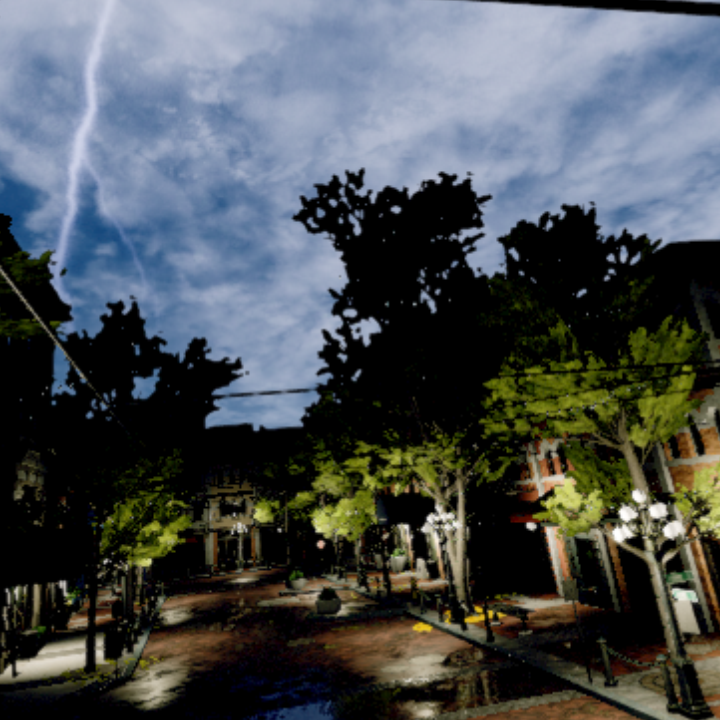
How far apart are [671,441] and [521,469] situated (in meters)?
10.2

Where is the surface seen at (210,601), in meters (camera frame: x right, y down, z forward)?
(-8.51, 13.08, 38.27)

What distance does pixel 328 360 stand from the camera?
27.9 meters

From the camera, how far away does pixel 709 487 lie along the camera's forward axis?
14.6 m

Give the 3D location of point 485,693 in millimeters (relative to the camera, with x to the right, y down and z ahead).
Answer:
(2711, 7130, 15735)

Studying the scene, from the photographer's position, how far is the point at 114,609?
68.0 ft

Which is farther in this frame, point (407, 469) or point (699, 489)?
point (407, 469)

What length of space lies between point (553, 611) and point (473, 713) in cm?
1033

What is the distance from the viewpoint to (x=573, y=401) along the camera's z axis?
15.1m

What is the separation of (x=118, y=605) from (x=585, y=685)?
43.9 feet

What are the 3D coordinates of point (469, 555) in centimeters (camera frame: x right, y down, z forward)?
(531, 927, 3403)

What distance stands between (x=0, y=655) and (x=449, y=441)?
16.6m

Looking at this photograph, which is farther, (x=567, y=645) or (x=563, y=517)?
(x=567, y=645)

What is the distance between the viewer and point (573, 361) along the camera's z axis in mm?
14345

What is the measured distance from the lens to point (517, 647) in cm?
1905

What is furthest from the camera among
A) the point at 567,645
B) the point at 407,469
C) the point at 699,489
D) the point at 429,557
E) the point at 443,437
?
the point at 429,557

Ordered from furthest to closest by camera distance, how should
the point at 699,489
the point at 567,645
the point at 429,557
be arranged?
1. the point at 429,557
2. the point at 567,645
3. the point at 699,489

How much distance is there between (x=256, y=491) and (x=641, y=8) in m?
61.7

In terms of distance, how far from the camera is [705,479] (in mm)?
14400

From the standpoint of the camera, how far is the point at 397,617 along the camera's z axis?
26638 millimetres

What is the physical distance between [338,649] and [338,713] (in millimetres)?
6754

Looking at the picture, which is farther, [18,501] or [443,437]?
[18,501]

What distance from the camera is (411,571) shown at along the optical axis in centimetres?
4046
